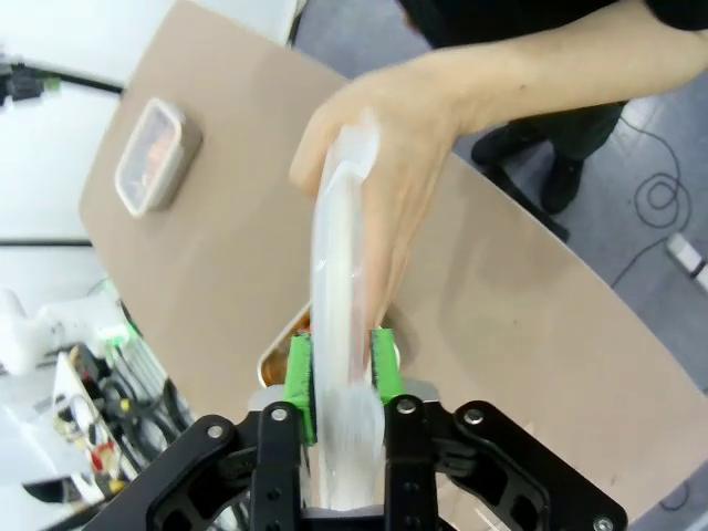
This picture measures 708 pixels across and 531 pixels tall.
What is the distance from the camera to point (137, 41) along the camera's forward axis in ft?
3.48

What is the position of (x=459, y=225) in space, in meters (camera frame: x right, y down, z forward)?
(0.117, -0.053, 0.435)

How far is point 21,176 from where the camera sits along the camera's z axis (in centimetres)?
102.2

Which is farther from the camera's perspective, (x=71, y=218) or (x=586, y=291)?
(x=71, y=218)

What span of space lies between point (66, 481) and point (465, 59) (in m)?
1.69

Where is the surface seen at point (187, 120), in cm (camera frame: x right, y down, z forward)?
(-28.2, -25.9, 60.6)

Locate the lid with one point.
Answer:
[336, 332]

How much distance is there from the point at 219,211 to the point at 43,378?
1526 mm

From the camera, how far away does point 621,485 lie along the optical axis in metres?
0.35

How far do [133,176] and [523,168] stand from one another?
1.07 m

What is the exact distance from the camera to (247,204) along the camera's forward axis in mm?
574

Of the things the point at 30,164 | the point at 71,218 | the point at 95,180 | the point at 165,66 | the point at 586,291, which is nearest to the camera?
the point at 586,291

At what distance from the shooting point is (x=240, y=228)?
58.3cm

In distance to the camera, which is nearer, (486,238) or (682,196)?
(486,238)

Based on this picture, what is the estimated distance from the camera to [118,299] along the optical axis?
3.143ft

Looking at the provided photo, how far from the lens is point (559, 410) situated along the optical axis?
1.277 ft

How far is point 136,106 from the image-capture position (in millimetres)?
716

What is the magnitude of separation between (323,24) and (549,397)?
5.336ft
